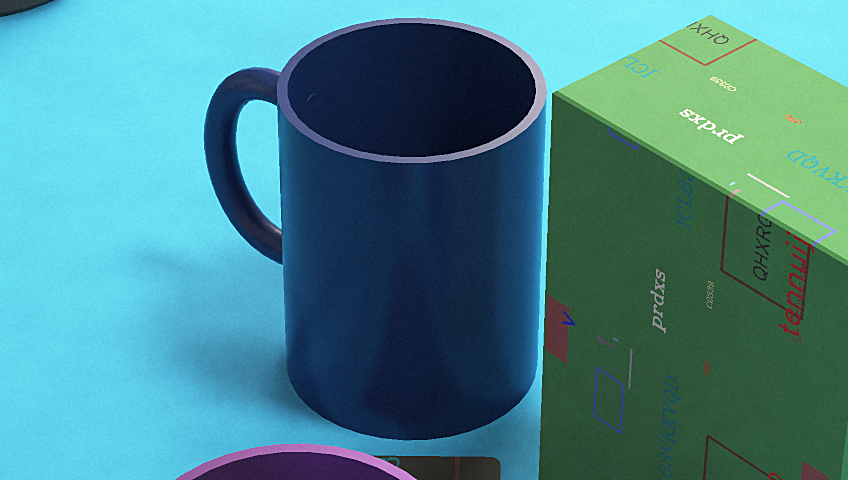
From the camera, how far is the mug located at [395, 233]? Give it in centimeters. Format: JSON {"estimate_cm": 74.5}
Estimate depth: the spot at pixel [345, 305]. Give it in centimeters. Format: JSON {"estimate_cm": 76.6}
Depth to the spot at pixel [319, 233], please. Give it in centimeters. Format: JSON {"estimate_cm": 75.7}
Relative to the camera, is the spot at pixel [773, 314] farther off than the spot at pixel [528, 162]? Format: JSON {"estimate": false}
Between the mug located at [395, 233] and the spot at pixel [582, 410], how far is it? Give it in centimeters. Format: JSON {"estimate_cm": 7.5}
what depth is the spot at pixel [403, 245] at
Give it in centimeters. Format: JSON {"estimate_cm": 74.7}
